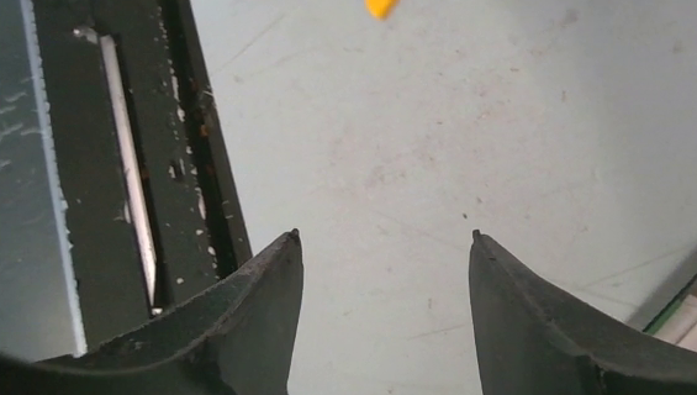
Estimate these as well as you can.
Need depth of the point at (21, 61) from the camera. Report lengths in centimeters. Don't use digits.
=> Forty-eight centimetres
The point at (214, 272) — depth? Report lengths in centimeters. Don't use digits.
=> Forty centimetres
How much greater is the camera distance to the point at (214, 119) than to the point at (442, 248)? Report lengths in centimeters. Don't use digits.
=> Seven centimetres
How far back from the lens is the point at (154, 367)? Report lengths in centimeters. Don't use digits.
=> Seven centimetres
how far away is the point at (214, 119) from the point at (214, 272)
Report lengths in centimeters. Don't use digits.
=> Twelve centimetres
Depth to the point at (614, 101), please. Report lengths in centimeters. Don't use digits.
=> Thirty-three centimetres
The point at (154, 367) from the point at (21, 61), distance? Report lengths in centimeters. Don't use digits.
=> Fifty-one centimetres
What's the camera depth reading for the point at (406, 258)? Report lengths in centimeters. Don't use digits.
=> Thirty-six centimetres
